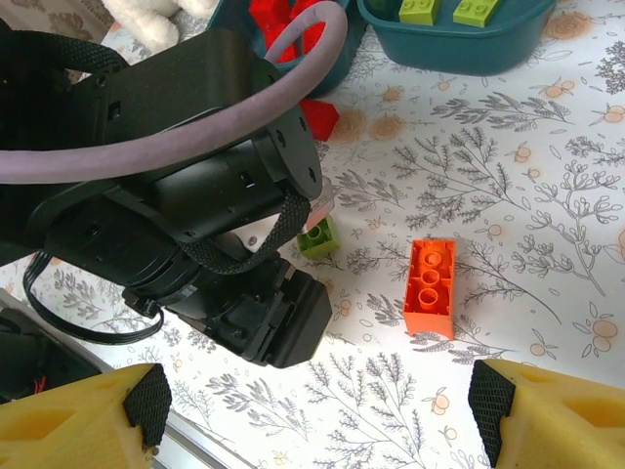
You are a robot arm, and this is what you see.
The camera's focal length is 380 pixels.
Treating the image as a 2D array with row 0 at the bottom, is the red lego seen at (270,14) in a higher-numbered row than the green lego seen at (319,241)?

yes

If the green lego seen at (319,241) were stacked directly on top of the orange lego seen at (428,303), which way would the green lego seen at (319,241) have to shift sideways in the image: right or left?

right

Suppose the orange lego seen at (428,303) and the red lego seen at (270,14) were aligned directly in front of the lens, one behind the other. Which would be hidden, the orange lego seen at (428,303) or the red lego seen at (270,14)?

the red lego

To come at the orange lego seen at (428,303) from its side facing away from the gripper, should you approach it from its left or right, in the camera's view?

right

